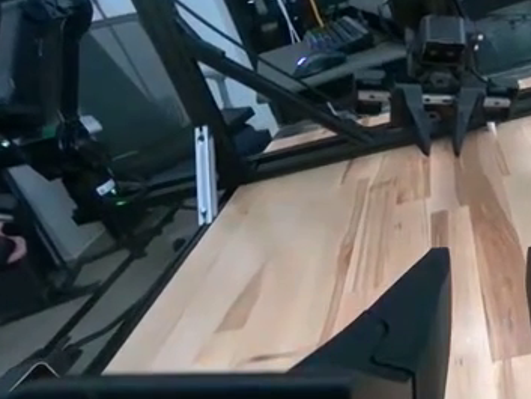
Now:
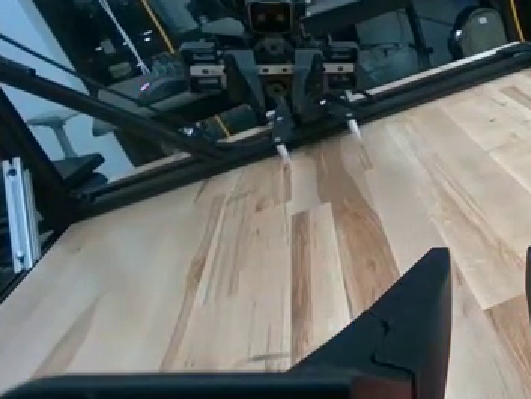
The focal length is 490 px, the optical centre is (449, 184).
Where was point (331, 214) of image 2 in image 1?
[469, 219]
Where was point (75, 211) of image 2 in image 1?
[243, 175]
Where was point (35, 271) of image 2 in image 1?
[213, 227]
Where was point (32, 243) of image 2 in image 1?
[212, 201]
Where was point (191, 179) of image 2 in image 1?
[338, 158]
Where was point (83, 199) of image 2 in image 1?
[249, 165]
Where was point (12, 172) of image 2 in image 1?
[201, 138]
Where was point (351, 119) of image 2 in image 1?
[491, 121]
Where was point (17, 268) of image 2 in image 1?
[200, 221]
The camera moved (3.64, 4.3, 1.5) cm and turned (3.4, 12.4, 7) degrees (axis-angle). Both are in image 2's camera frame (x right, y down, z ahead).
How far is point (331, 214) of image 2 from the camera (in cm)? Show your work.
Match in image 1: (469, 219)
Lens distortion: small
With the camera's turn undone = (469, 219) rotated by (-3.4, -12.4, -7) degrees = (368, 253)
Disparity in y = 253 - 214 = 39 px
Pixels from centre = 253 - 184 = 69 px
Depth = (focal length * move down - pixels from centre * move ahead) / disparity = (490 * 4.3 - 69 * 1.5) / 39 = (2107 - 103.5) / 39 = 2003.5 / 39 = 51.4 cm
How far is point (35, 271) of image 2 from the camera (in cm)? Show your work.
Match in image 1: (213, 227)
Lens distortion: too large to triangulate
Estimated depth ≈ 57.1 cm
